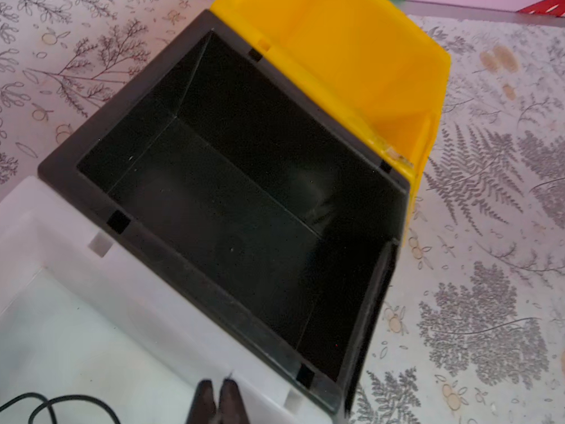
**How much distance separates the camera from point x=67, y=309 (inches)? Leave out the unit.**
7.1

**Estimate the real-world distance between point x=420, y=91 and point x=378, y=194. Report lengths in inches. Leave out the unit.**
4.9

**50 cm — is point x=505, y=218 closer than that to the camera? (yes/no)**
yes

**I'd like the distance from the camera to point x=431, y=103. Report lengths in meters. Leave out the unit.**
0.308

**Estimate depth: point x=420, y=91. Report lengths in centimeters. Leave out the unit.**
30.5

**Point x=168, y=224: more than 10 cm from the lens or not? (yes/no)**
yes

